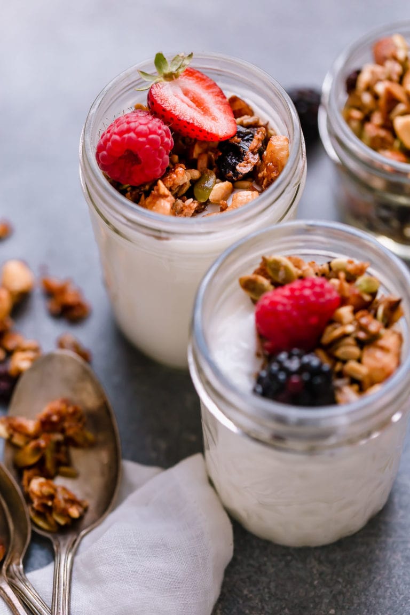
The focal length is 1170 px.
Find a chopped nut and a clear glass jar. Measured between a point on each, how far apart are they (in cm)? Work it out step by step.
Chopped nut: pixel (273, 160), depth ≈ 37.3 cm
Clear glass jar: pixel (178, 243), depth ≈ 36.4 cm
Gap in the image plane ≈ 4.0 cm
Depth gap = 37.3 - 36.4 = 0.9 cm
Total distance = √(gap in the image plane² + depth gap²) = √(4.0² + 0.9²) = 4.1 cm
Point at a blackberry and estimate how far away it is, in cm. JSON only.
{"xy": [296, 379], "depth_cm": 31.9}
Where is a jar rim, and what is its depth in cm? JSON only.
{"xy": [194, 222], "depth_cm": 35.3}
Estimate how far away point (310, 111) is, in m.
0.467
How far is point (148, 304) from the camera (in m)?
0.404
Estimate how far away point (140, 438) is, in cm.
42.1
